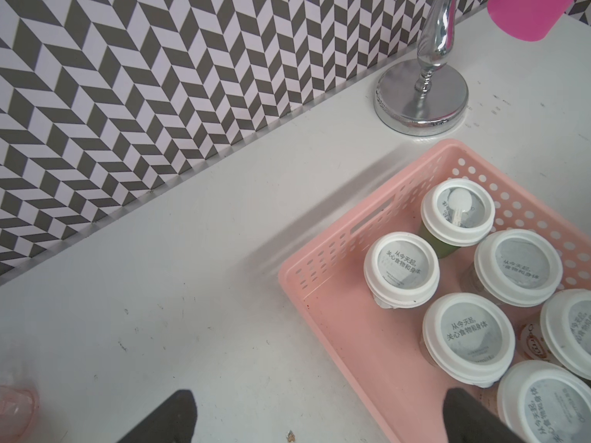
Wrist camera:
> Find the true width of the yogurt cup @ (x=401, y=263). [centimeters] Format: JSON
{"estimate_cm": 6.8}
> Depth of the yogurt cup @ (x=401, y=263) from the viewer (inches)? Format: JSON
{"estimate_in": 10.1}
